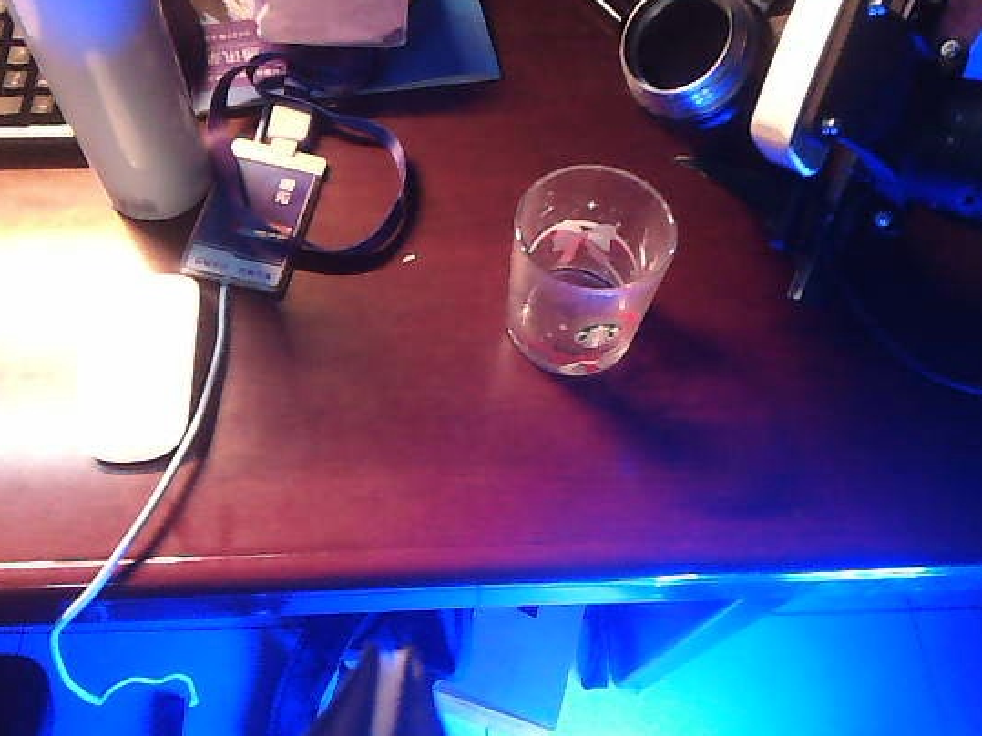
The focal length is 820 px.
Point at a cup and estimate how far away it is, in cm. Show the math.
Position in the image: (594, 232)
Opposite edges: (581, 374), (602, 166)
Span in pixels = sqrt((602 - 581)**2 + (374 - 166)**2) = 209 px
Physical span ~ 11.2 cm
Distance = focal length * physical span / span in pixels = 820 * 11.2 / 209 = 43.9 cm
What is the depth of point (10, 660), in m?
0.66
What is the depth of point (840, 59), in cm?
30.1
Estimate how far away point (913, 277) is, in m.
0.50
